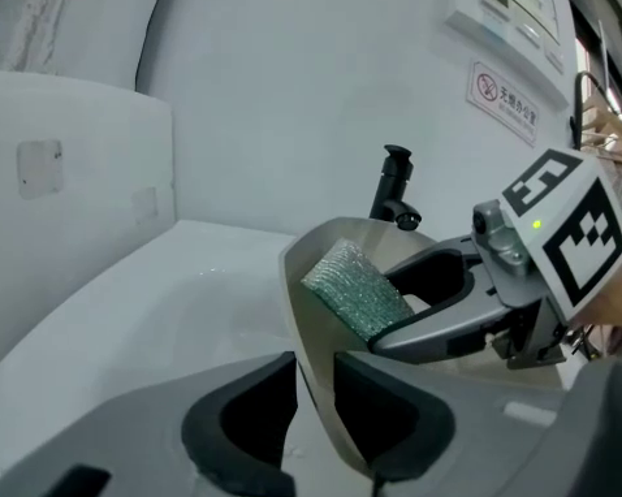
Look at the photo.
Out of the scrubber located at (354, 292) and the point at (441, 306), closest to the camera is the point at (441, 306).
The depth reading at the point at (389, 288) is 0.18 m.
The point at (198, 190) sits 0.36 m from the camera.
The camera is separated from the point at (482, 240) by 0.12 m.
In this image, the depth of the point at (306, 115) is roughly 0.32 m.
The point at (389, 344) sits 0.12 m from the camera.
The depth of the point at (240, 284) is 0.27 m.
